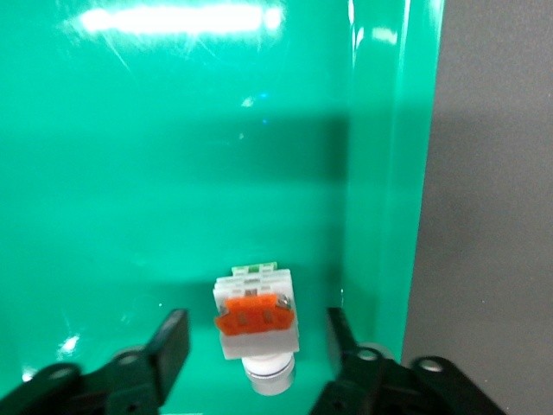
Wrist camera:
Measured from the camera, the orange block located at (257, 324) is 15.4 cm away.
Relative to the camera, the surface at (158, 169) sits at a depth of 15.8 cm.
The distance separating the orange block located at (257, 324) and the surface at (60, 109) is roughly 13.1 cm.
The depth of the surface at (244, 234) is 17.1 cm.
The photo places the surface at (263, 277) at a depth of 16.5 cm.
